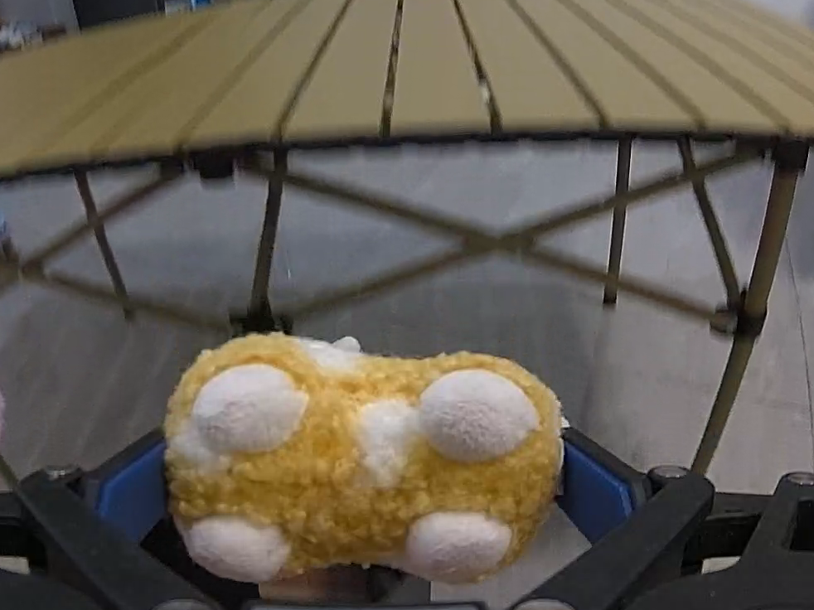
| object width the yellow plush toy (cm) | 4.4 |
